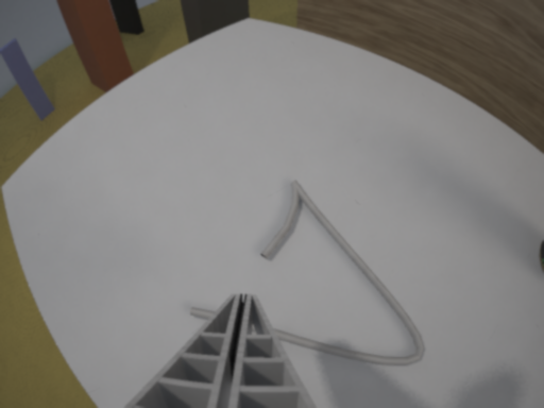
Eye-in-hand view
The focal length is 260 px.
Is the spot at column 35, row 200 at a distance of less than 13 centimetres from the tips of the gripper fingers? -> No
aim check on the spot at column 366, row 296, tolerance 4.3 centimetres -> No
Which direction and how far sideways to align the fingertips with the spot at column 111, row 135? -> Left 16.5 centimetres
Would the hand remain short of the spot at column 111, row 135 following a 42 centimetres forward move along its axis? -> No
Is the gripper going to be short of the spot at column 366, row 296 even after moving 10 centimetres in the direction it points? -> No
